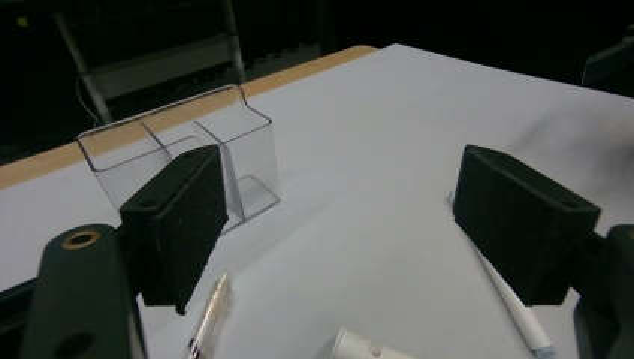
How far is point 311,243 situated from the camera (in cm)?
27.5

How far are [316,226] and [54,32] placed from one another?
1.683 m

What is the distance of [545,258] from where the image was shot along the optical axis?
7.4cm

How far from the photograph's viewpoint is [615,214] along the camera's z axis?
28.9 cm

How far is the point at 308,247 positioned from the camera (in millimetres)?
271

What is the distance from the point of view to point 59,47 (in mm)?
1398

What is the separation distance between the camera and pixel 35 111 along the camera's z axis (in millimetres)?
1462

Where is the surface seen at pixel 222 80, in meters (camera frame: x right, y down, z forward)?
(-0.646, -0.679, 2.203)

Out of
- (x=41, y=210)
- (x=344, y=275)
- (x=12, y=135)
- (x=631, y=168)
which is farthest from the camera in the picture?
(x=12, y=135)

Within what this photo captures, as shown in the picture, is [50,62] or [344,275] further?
[50,62]

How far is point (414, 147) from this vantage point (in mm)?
384

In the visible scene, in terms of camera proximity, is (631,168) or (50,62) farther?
(50,62)

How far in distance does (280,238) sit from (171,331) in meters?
0.105

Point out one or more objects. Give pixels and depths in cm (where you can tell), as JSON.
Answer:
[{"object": "pen", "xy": [210, 313], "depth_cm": 22.4}, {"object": "clear divided box", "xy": [234, 171]}]

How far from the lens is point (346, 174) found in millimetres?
347

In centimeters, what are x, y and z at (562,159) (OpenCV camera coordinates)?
(27.2, -2.3, 35.6)

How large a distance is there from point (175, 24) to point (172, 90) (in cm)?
38.5

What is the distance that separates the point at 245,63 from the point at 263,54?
0.175m
